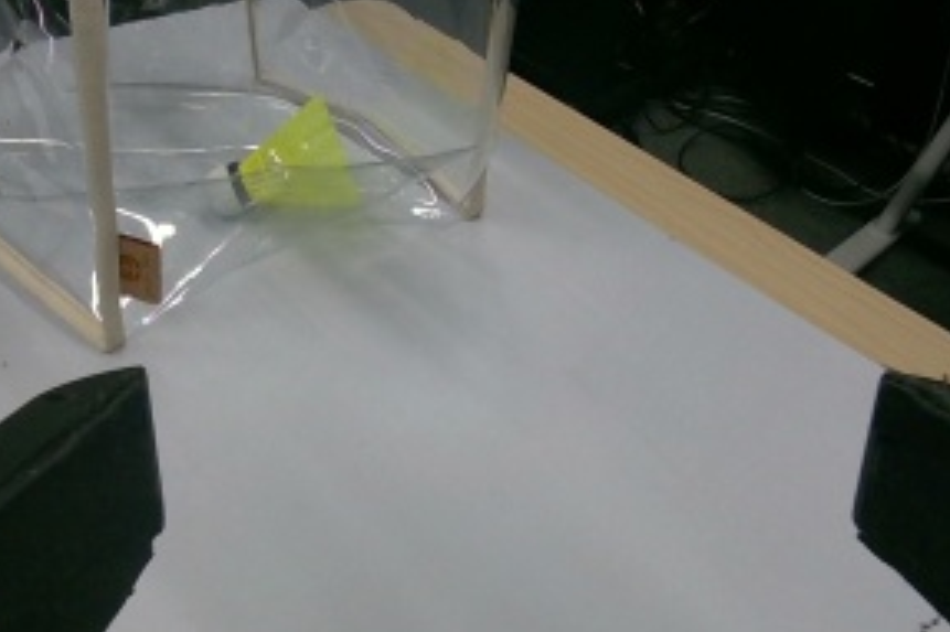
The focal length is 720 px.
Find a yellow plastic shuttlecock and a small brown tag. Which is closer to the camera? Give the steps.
Yellow plastic shuttlecock: pixel (292, 173), depth ≈ 37.2 cm
Small brown tag: pixel (140, 272), depth ≈ 30.5 cm
Depths: 30.5 < 37.2
Closer: small brown tag
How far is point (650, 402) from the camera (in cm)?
33.9
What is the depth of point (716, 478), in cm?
31.3
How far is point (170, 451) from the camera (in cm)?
29.4
